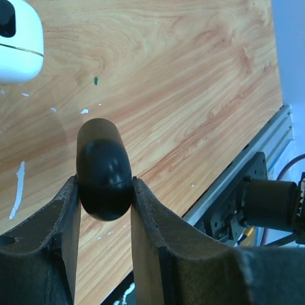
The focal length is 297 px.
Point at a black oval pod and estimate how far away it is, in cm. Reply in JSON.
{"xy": [102, 157], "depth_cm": 12.4}
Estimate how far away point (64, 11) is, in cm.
19.4
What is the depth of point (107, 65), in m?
0.224
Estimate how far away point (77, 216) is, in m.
0.116
